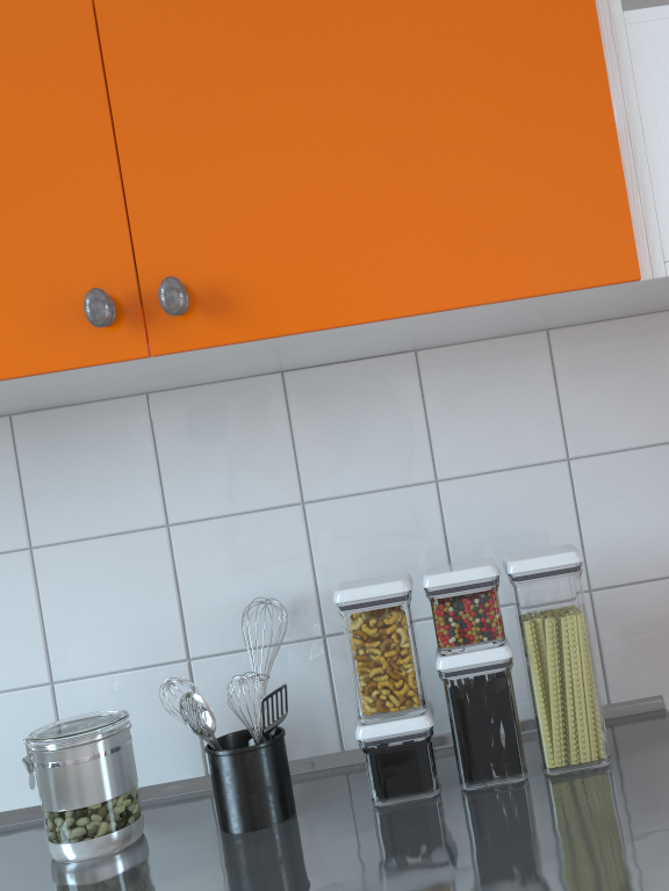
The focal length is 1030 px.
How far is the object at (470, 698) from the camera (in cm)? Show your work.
Edges: (355, 695), (591, 657)
Physical size ≈ 29.3 cm
Size in pixels = √((591 − 355)² + (695 − 657)²) = 239 px
Distance = focal length × physical size ÷ size in pixels = 1030 × 29.3 ÷ 239 = 126.3 cm
